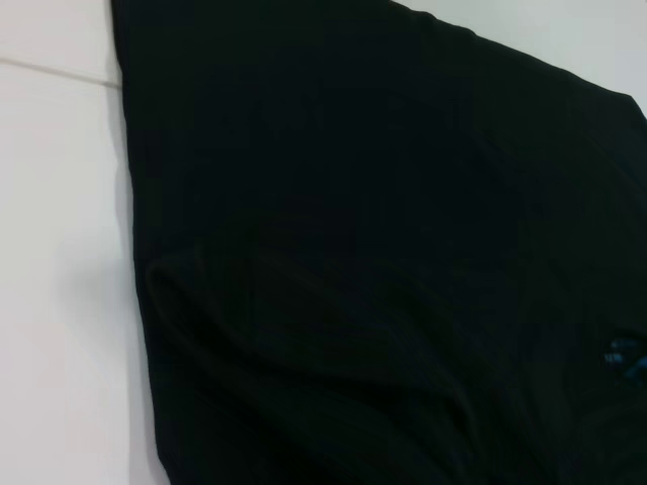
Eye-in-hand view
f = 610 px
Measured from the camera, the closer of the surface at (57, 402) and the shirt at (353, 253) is the surface at (57, 402).
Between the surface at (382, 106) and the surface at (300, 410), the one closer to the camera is the surface at (300, 410).
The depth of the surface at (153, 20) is 12.3 in.
